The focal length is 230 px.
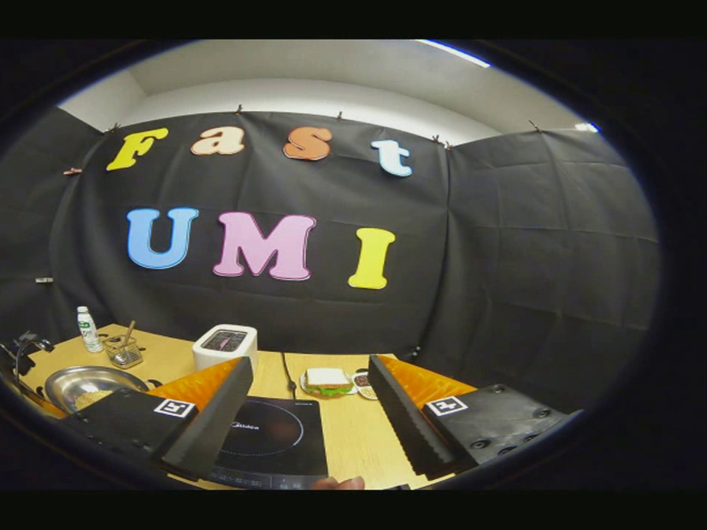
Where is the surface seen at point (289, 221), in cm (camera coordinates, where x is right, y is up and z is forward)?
(-21.6, 17.7, 74.4)

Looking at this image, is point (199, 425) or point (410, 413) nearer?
point (199, 425)

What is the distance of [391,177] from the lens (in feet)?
2.81

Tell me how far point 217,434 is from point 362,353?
0.89 m

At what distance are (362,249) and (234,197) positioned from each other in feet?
1.71

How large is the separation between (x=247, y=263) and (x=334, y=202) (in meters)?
0.40

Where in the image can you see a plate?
[307, 387]

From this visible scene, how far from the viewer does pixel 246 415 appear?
0.950 ft

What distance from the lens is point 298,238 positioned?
75.7 centimetres

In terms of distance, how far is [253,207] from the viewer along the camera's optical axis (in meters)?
0.71

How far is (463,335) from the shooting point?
0.82m

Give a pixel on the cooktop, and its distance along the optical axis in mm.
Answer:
(272, 434), 253 mm

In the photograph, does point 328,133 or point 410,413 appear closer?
point 410,413

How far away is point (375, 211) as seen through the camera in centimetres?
84.0

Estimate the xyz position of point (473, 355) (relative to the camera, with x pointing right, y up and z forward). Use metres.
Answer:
(0.546, -0.410, 0.757)

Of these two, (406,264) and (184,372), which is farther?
(406,264)

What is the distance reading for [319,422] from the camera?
0.33 meters

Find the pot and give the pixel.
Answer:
(88,386)

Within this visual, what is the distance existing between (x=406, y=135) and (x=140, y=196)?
4.054 feet

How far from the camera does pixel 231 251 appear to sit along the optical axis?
0.69 m
